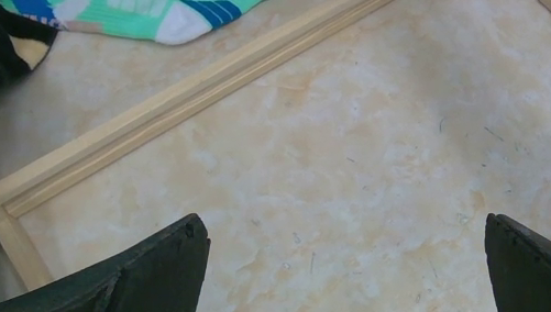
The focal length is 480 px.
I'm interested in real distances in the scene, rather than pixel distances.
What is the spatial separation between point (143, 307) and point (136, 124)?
0.332m

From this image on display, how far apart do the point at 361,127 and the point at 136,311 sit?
1.239ft

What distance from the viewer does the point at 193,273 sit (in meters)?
0.139

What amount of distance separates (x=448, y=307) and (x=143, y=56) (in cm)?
37.1

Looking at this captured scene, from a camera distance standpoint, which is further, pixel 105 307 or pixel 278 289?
pixel 278 289

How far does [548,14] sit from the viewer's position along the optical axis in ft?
1.723

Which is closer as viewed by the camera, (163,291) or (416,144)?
(163,291)

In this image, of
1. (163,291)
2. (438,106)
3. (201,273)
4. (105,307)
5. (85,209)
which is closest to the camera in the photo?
(105,307)

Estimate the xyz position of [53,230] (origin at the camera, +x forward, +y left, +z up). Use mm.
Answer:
(418, 180, -61)

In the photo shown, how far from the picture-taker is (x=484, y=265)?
40.2 cm

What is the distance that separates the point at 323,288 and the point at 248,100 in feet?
0.633

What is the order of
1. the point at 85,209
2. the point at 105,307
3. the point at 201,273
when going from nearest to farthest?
the point at 105,307
the point at 201,273
the point at 85,209

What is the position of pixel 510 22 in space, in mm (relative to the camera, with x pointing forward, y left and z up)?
(519, -272, 156)

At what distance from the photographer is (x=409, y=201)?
42.8 cm

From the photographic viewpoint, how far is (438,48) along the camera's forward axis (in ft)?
1.642

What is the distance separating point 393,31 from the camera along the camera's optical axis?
1.669 ft

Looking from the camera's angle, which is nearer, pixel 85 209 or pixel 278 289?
pixel 278 289

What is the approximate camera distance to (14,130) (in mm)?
456

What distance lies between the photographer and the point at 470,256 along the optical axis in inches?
15.97

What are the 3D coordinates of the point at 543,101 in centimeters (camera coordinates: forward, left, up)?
(47.4, -28.7, 5.9)

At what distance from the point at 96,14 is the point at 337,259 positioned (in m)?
0.330

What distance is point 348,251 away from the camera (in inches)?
16.09

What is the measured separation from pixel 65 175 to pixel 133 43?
0.153 m
